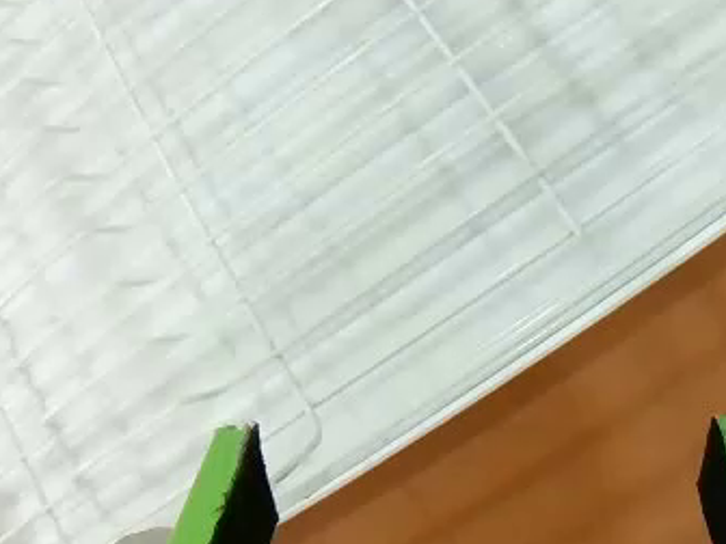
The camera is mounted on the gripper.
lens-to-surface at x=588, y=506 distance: 27 centimetres
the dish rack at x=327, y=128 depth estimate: 30 centimetres
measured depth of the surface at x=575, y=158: 28 centimetres
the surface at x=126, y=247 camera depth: 32 centimetres
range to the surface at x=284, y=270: 31 centimetres
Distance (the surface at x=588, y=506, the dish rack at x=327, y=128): 17 centimetres
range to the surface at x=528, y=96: 28 centimetres
